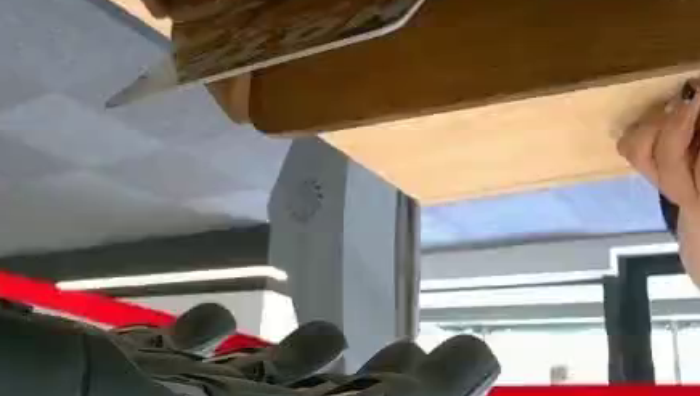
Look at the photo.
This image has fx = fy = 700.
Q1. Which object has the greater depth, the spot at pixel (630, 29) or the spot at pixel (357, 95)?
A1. the spot at pixel (357, 95)

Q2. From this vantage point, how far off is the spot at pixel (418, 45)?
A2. 6.1 in

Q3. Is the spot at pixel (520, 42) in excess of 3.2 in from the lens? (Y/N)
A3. Y

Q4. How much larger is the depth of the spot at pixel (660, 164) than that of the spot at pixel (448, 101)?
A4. 12.1 in

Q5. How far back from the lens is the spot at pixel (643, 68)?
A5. 5.2 in

